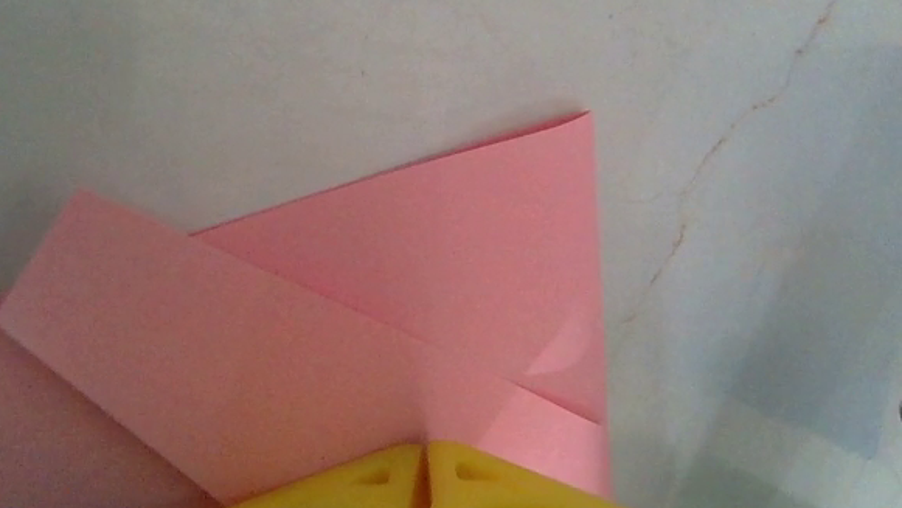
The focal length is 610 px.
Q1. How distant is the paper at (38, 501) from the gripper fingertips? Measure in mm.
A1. The paper at (38, 501) is 51 millimeters away.

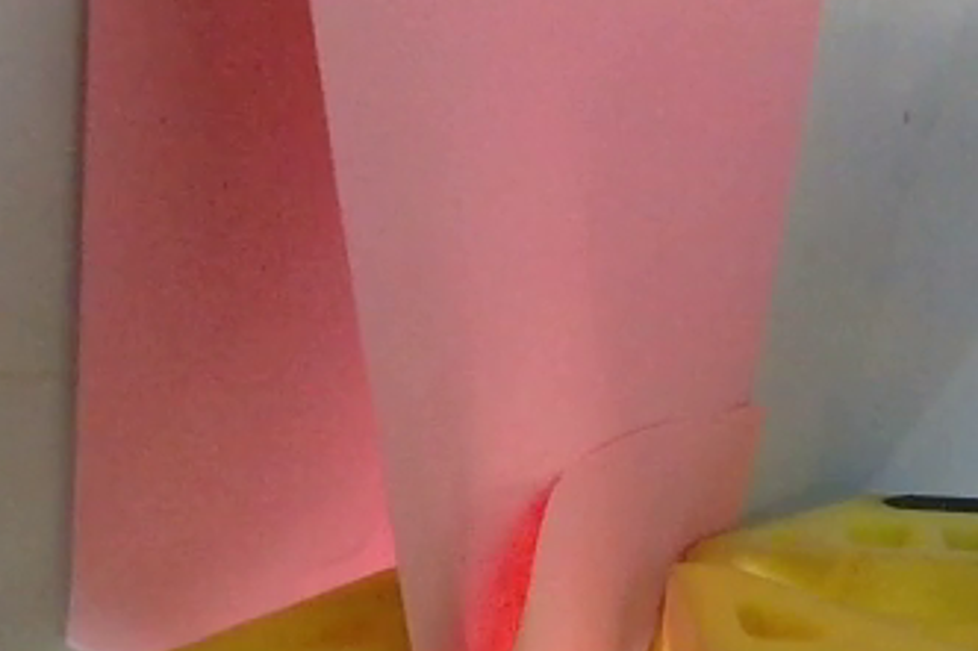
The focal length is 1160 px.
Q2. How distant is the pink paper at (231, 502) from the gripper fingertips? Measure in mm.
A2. The pink paper at (231, 502) is 29 millimeters away.

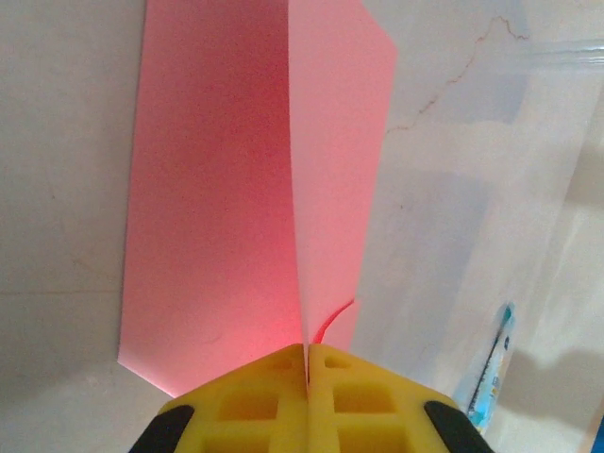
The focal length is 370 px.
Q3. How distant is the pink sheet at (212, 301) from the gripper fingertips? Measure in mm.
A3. The pink sheet at (212, 301) is 31 millimeters away.

